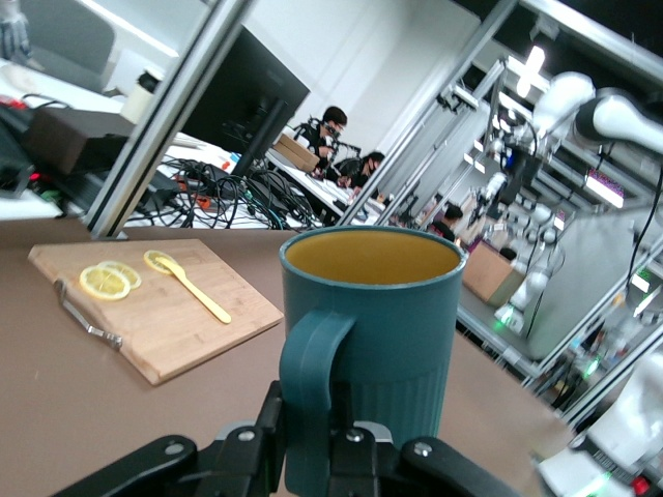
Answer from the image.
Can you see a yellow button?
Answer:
No
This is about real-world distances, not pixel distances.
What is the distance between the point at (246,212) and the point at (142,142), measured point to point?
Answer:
65.2 cm
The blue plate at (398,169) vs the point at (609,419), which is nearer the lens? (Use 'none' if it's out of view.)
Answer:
none
